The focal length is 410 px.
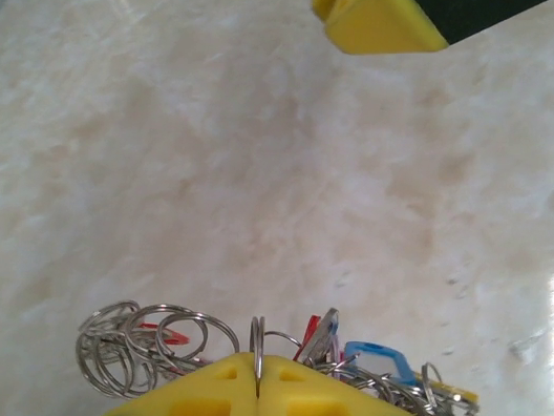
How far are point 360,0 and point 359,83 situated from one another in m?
0.241

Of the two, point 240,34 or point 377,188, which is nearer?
point 377,188

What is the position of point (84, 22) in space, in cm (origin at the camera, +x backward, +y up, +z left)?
(-47.7, 21.7, 22.5)

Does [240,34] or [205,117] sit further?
[240,34]

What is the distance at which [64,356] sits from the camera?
0.963 ft

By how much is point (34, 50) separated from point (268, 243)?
14.94 inches

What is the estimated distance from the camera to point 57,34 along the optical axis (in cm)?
47.5

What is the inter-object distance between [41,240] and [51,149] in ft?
0.321

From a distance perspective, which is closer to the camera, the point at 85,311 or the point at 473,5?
the point at 473,5

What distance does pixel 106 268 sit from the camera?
32.2 centimetres

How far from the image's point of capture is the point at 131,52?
438mm

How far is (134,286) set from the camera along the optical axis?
311 millimetres

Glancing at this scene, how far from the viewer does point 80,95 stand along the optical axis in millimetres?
420

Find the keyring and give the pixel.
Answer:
[256,353]

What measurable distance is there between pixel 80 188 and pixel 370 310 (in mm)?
269

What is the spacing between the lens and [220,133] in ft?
1.202

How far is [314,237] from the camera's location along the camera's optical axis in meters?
0.307

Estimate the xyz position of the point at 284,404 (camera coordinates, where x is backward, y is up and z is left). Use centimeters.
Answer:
(-6.9, -3.3, -0.1)
